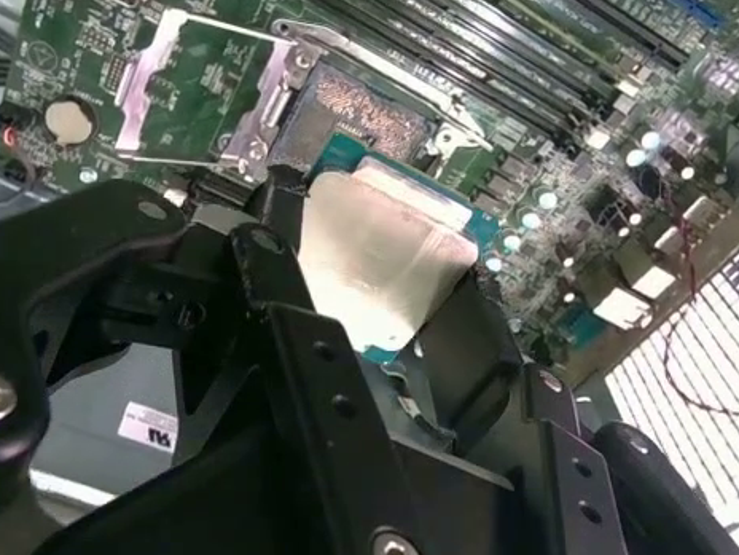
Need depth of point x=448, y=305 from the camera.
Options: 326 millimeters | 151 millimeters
151 millimeters
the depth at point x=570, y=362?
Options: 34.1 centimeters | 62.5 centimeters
34.1 centimeters
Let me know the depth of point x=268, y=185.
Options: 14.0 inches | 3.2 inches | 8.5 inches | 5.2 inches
5.2 inches
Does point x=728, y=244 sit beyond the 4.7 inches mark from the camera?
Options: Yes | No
Yes
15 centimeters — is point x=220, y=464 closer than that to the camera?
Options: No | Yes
Yes
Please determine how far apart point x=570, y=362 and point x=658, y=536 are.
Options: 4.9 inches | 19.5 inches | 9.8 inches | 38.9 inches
9.8 inches
